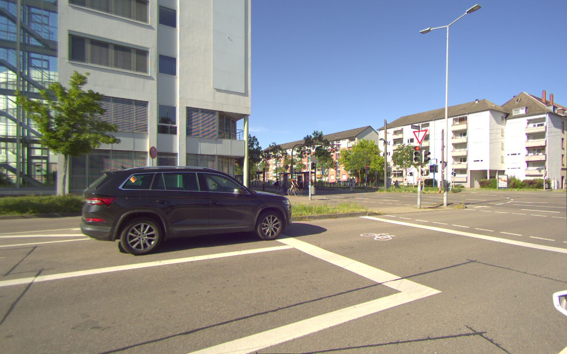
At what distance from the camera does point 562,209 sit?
534 inches

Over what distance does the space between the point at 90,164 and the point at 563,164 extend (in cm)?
8253

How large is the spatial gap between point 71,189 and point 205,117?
10415 mm

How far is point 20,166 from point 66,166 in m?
6.53

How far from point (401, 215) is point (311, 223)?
444 cm

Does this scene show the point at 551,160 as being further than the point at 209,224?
Yes

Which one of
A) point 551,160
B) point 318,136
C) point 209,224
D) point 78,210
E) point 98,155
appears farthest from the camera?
point 551,160

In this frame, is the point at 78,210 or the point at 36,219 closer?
the point at 36,219

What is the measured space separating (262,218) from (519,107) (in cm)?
7181

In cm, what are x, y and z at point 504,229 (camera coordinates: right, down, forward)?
(655, 143, 869)

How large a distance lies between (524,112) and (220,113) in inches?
2423

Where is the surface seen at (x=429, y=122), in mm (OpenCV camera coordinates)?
(33251, -12607, 67030)

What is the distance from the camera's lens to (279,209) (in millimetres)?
7235

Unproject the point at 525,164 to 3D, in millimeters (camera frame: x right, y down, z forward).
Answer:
(48244, -2791, 58423)

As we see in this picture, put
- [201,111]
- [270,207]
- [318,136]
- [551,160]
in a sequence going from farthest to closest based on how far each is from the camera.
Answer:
[551,160] > [318,136] > [201,111] > [270,207]

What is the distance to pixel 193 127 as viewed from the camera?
75.7ft

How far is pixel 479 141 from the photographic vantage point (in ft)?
191

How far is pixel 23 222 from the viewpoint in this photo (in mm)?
9380

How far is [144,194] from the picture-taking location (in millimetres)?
5546

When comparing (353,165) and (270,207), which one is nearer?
(270,207)

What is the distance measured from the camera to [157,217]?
5894mm

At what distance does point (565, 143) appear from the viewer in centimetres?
6116

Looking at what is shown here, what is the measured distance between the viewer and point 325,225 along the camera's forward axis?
8.81 m
